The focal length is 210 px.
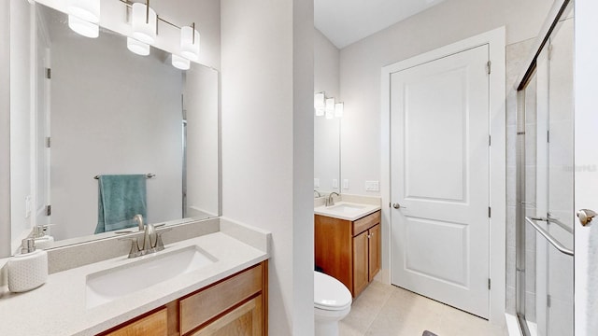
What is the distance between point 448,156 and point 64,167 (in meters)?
2.67

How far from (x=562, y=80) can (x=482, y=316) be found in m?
1.87

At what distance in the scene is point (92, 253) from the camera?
3.39 ft

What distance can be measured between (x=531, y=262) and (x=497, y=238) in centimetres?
26

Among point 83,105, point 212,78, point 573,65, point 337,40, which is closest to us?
point 573,65

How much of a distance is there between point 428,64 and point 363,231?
1.73 metres

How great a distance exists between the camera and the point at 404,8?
2.08 meters

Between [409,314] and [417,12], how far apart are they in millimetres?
2835

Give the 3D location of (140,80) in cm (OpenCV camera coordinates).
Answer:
(-91, -50, 122)

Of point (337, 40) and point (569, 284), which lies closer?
point (569, 284)

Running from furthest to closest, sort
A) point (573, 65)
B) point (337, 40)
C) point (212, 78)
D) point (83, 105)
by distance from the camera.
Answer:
point (337, 40)
point (212, 78)
point (83, 105)
point (573, 65)

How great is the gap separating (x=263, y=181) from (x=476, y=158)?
6.06 feet

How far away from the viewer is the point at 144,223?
3.99 ft

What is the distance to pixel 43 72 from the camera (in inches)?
37.6

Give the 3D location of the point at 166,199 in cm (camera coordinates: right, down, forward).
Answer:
(-83, 20, 134)

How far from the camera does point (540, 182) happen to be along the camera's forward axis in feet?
4.50

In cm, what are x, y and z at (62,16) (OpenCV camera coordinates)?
(-110, -70, 99)

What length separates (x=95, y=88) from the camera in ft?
3.52

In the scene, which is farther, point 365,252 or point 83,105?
point 365,252

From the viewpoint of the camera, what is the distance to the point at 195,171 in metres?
1.46

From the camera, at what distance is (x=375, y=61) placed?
2424 mm

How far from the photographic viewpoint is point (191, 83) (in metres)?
1.42
